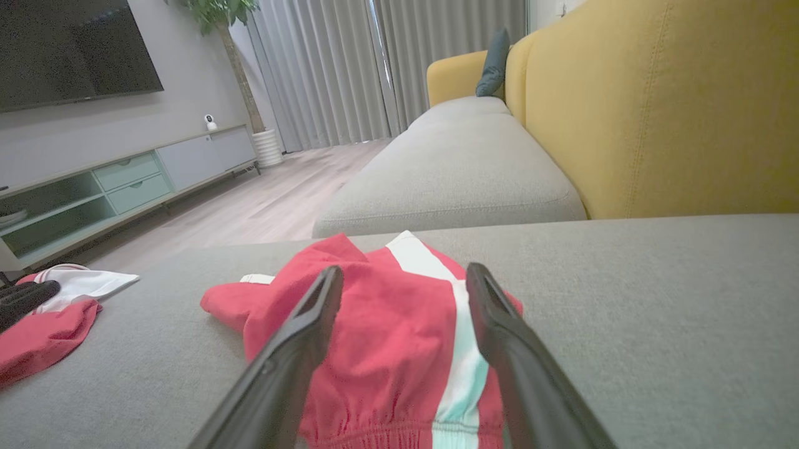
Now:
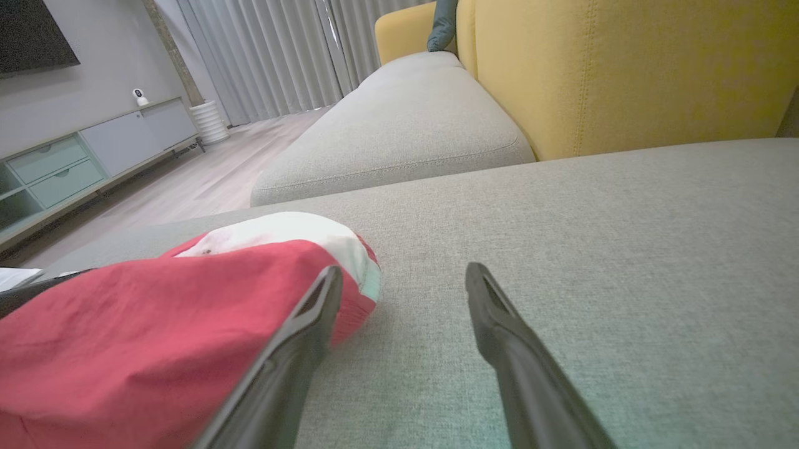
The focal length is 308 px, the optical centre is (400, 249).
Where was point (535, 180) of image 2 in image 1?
[592, 241]
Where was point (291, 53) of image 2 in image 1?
[346, 90]
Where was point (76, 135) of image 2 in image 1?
[153, 152]
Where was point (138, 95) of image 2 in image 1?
[209, 120]
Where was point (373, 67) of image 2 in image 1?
[421, 107]
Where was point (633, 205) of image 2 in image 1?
[687, 275]
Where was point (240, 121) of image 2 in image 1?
[293, 148]
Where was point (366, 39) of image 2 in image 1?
[417, 81]
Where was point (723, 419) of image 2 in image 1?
out of view
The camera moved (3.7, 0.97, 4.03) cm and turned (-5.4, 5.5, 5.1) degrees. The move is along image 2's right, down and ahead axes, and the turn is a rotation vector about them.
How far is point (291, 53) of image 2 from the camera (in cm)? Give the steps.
In image 1: (346, 90)
Lens distortion: small
Without the rotation = (346, 90) rotated by (5.4, -5.5, -5.1) degrees = (294, 54)
Shift in x = 294 - 291 = 3 px, too small to triangulate
Depth ~ 325.5 cm
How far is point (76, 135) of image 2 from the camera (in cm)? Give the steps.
In image 1: (153, 152)
Lens distortion: too large to triangulate
Depth ~ 177.2 cm
